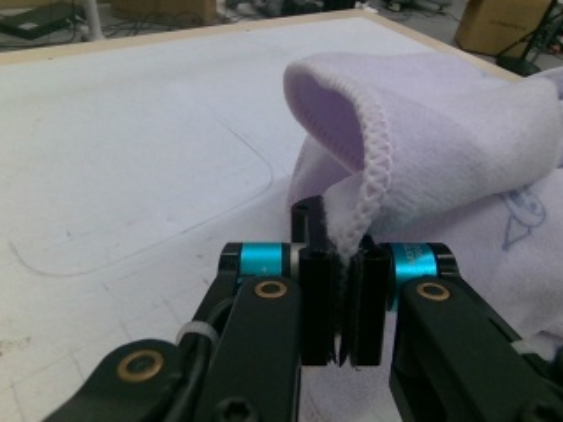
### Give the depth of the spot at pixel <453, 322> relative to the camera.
Its depth is about 0.06m.

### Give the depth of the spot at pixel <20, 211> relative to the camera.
Its depth is about 0.19m.

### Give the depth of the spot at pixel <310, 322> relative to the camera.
Its depth is about 0.08m.

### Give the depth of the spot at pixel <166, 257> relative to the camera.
Its depth is about 0.19m.

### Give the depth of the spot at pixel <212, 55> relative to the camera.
Its depth is about 0.36m.

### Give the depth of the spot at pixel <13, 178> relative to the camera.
Its depth is about 0.21m.

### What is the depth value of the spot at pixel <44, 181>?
The depth is 0.21m.

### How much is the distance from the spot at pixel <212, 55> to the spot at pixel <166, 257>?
Approximately 0.25m.

